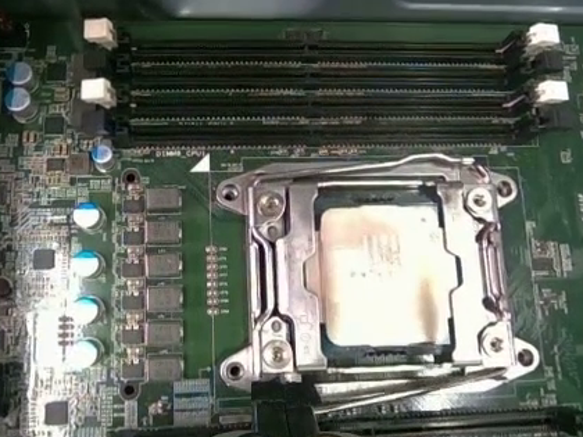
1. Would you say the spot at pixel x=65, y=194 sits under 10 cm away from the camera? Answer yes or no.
no
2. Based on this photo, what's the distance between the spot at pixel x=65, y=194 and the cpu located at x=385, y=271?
10.6 cm
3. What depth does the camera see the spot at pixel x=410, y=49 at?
19.7 cm
